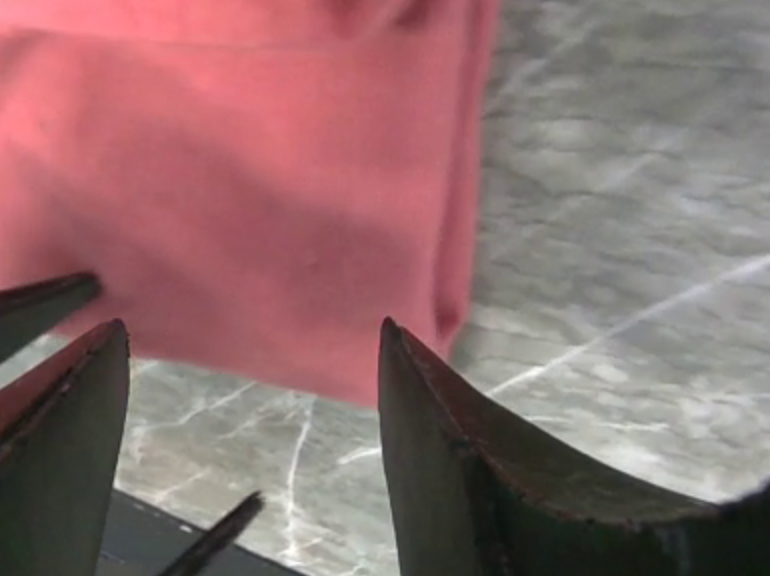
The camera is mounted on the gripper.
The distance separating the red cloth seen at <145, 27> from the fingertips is 0.07 m.
